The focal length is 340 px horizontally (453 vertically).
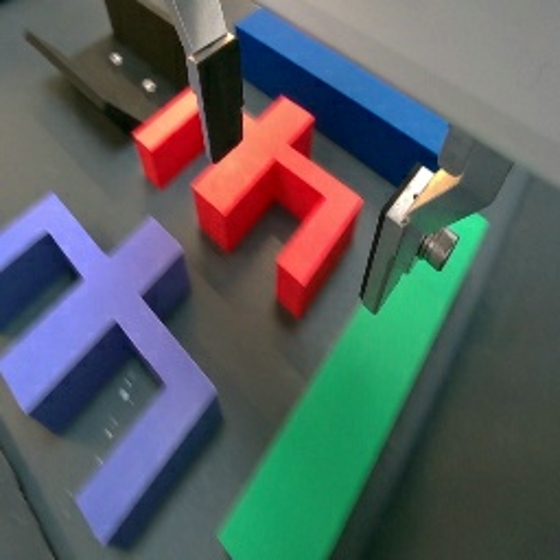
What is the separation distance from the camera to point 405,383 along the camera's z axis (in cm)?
16.5

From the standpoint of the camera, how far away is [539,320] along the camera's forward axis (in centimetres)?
18.2

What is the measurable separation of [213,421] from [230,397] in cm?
1.8

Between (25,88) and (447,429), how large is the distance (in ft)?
1.346

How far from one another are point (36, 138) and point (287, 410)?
0.278 meters

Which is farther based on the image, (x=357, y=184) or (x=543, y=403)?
(x=357, y=184)

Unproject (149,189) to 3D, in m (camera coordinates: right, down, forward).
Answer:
(-0.098, -0.054, 0.269)

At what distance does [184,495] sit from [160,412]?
3.9cm

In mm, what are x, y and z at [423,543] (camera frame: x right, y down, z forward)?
(65, 86, 146)

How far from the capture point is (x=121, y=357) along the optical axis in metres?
0.202

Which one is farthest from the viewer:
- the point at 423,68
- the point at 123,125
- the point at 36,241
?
the point at 123,125

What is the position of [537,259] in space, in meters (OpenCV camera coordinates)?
(0.163, -0.010, 0.209)

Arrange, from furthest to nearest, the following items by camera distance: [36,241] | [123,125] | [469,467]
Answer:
[123,125] → [36,241] → [469,467]

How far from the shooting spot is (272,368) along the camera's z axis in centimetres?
20.6

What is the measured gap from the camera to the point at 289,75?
294 mm

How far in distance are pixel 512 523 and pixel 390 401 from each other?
0.055m

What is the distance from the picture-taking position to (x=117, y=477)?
0.495 feet

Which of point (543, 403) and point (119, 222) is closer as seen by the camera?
point (543, 403)

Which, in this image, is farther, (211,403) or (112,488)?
(211,403)

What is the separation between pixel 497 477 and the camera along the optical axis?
14.5 centimetres

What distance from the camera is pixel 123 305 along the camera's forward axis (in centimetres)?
18.8

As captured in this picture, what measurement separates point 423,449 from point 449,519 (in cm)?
3.2

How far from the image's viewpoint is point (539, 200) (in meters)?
0.242
